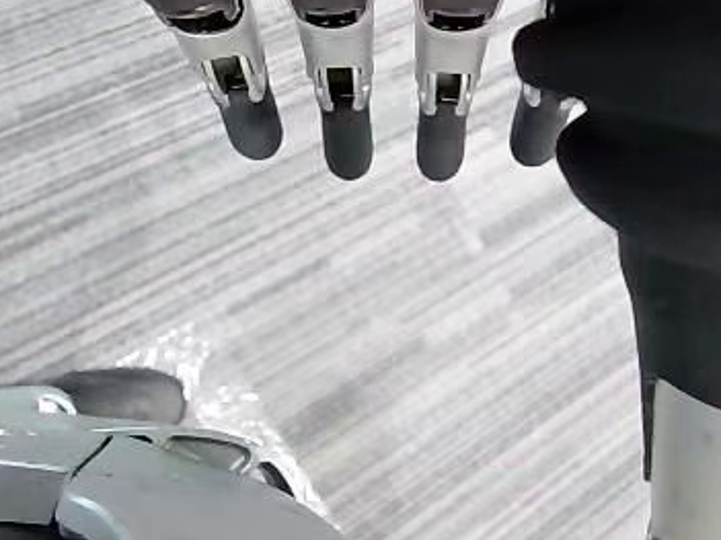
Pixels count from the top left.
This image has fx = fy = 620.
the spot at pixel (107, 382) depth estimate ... 21.3 inches
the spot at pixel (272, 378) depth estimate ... 22.6 inches
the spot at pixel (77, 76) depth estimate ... 22.8 inches
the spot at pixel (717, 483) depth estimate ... 2.6 inches
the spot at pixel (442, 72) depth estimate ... 6.7 inches
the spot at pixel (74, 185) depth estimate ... 22.2 inches
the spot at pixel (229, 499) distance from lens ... 5.9 inches
